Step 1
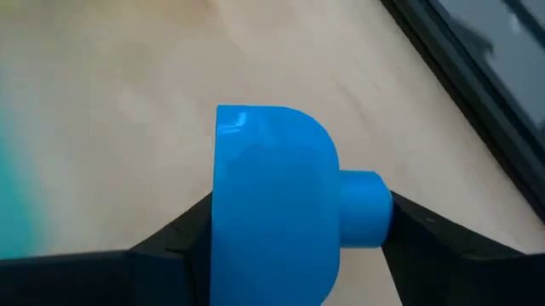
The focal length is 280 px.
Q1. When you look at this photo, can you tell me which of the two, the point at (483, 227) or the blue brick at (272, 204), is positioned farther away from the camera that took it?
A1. the point at (483, 227)

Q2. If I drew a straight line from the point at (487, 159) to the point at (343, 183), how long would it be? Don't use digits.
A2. fifteen centimetres

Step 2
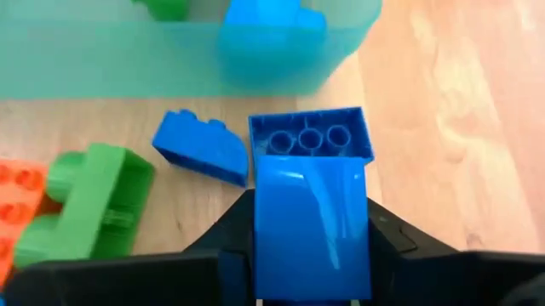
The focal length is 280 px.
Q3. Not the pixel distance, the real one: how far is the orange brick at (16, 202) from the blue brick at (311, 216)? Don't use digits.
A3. fourteen centimetres

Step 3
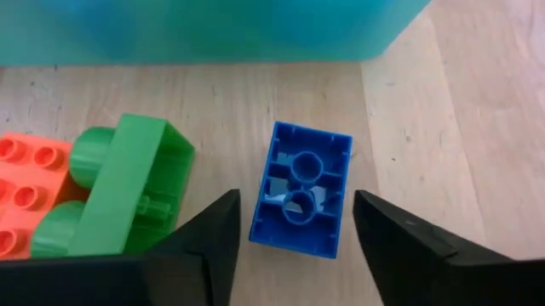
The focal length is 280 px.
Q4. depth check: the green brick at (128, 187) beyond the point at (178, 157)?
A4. no

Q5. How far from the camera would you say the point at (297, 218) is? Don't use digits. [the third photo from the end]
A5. eight centimetres

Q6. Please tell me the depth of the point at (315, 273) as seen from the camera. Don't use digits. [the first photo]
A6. seven centimetres

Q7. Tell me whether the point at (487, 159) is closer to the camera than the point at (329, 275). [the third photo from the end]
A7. no

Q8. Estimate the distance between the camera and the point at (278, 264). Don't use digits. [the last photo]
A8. eleven centimetres

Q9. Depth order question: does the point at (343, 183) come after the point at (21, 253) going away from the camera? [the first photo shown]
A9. no

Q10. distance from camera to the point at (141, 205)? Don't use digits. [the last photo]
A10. ten centimetres

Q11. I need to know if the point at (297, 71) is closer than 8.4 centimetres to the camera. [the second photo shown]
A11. no

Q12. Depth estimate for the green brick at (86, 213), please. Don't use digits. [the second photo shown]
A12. twelve centimetres

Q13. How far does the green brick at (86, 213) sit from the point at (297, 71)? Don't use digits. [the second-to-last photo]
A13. twelve centimetres

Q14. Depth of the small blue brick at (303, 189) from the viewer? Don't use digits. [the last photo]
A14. ten centimetres

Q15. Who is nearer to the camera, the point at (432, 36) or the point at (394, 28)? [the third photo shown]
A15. the point at (394, 28)

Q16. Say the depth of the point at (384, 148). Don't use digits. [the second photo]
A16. seventeen centimetres

